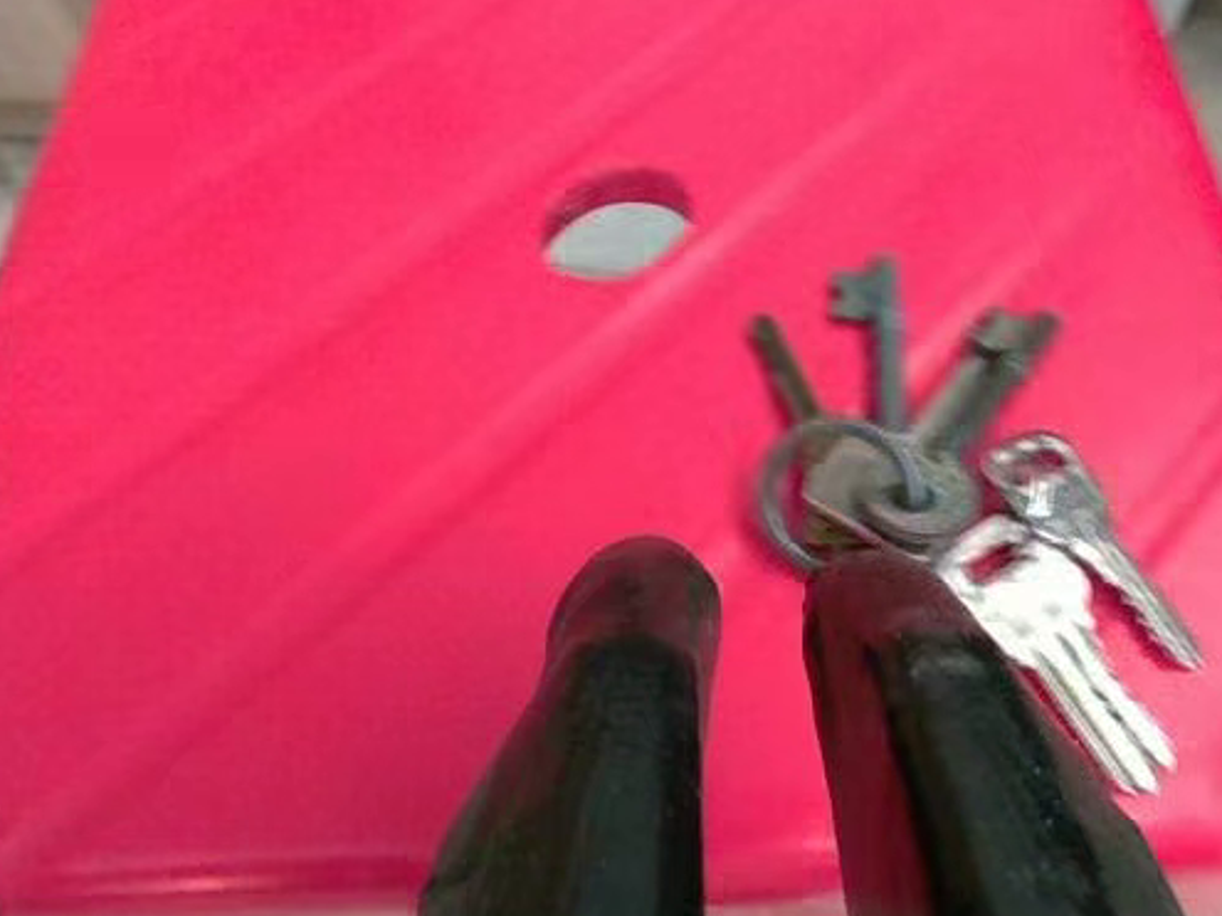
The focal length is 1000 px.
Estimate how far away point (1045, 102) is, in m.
0.224
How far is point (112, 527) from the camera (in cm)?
18.2
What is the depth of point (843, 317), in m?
0.192
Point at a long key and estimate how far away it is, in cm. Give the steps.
Pixel: (1038, 470)
Edge pixels: (1007, 443), (1182, 618)
Apparent size = √((1182 − 1007)² + (618 − 443)²) = 247 px
Physical size ≈ 4.0 cm
Distance = focal length × physical size / apparent size = 1000 × 4.0 / 247 = 16.2 cm
